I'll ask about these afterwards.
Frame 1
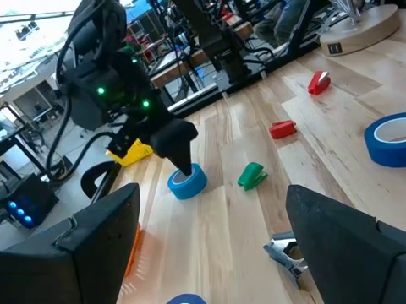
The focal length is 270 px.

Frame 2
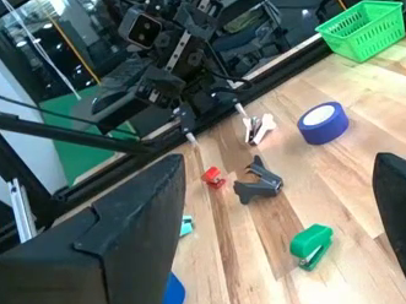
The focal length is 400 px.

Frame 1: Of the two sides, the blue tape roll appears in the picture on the right.
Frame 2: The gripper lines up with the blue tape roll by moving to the right.
